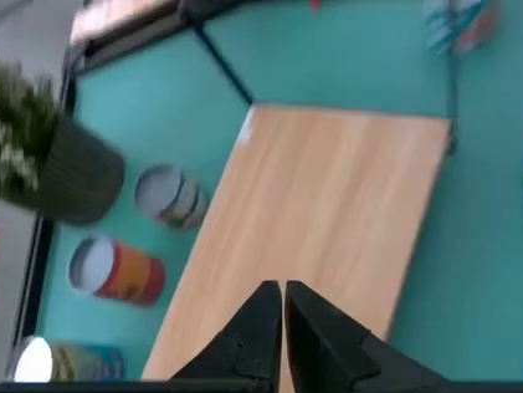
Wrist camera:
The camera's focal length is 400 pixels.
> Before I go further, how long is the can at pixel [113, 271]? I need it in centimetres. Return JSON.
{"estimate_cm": 10.0}
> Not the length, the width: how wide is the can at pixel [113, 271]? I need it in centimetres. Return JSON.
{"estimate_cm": 5.6}
